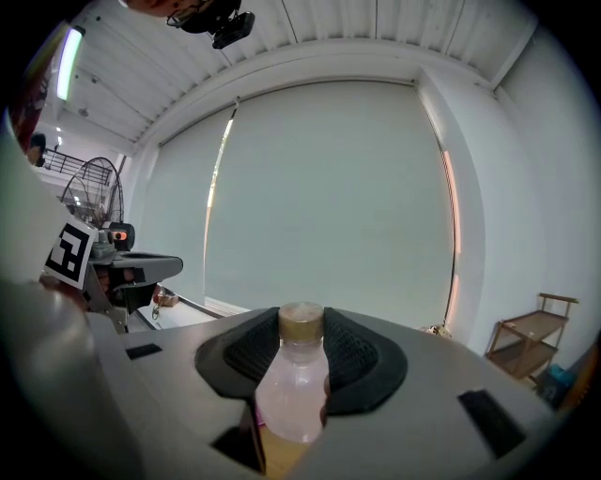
The spot at <242, 302> is at a depth of thirty-five inches.
The depth at the spot at <205, 216> is forty-one inches.
Of the spot at <353, 208> and the spot at <197, 178>, the one nearer the lens is the spot at <353, 208>.
The spot at <277, 207> sits thirty-five inches from the camera.
The depth of the spot at <213, 289> is thirty-eight inches.
